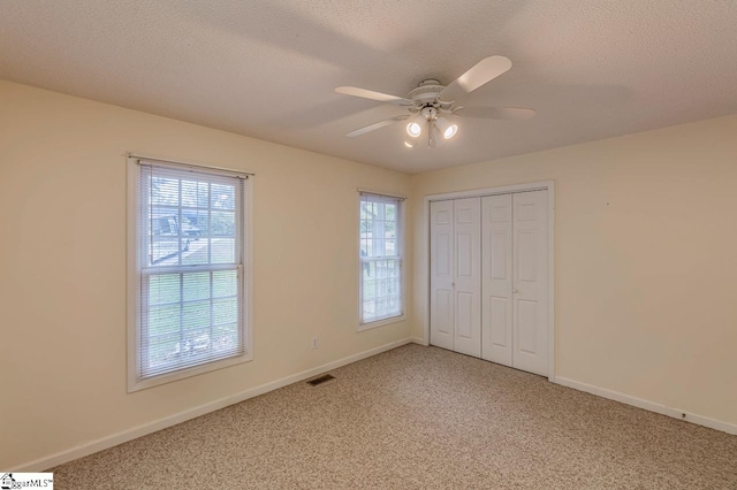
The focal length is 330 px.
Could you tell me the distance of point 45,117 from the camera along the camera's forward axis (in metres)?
2.11

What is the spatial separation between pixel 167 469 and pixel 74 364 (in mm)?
953

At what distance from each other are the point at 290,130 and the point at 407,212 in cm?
225

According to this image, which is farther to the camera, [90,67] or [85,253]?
[85,253]

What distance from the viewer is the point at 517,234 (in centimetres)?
374

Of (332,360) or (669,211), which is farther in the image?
(332,360)

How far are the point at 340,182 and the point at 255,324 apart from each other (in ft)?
5.93

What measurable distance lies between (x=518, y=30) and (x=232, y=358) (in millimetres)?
3124

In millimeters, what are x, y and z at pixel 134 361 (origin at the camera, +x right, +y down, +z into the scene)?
(-1731, 863, 2420)

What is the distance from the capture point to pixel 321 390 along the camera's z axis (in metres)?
3.18

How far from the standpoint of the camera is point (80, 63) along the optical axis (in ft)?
5.88

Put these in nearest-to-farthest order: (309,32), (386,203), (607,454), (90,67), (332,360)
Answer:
(309,32) < (90,67) < (607,454) < (332,360) < (386,203)

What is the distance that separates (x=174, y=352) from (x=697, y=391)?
419cm

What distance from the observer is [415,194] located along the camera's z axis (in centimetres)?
470

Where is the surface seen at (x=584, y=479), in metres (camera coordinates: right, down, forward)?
(1.31, 1.42, 1.99)

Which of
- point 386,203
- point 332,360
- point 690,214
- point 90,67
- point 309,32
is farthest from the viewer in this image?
point 386,203

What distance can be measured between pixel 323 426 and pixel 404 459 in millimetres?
712

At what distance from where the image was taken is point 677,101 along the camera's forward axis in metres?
2.24

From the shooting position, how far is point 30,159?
2.06 m

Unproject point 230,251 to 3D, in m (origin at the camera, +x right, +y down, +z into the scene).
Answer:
(-1.25, 0.06, 2.96)

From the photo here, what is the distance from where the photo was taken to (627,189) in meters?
2.95

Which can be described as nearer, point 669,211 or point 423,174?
point 669,211

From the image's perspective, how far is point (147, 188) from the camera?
2.49 m
